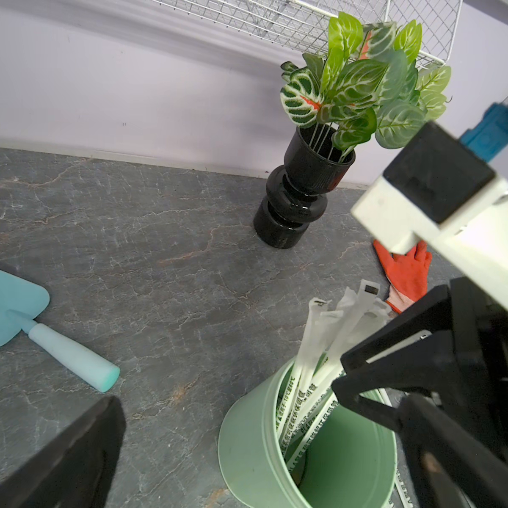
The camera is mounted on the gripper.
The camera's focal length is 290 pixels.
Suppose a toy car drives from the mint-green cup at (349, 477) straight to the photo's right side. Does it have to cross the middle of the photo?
no

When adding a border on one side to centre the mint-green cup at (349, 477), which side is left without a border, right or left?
left

